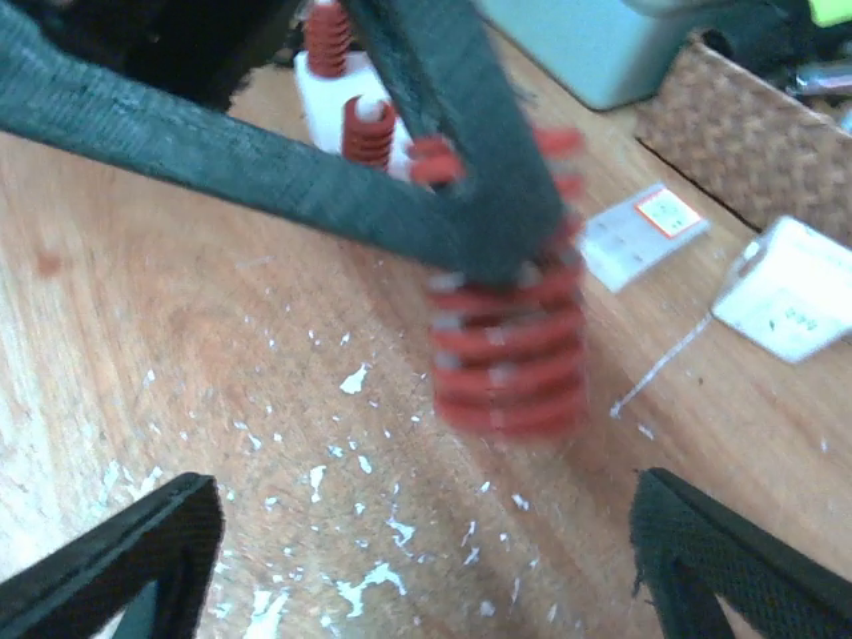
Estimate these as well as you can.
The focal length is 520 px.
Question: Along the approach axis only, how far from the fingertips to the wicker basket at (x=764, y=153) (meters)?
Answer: 0.295 meters

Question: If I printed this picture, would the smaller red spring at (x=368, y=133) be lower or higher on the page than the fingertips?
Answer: higher

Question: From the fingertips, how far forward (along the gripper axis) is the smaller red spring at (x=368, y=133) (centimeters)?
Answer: 22.3 centimeters

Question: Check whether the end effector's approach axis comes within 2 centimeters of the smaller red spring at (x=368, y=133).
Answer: no

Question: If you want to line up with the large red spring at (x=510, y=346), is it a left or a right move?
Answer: right

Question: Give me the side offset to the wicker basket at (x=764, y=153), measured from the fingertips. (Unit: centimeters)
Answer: right: 22.8 centimeters

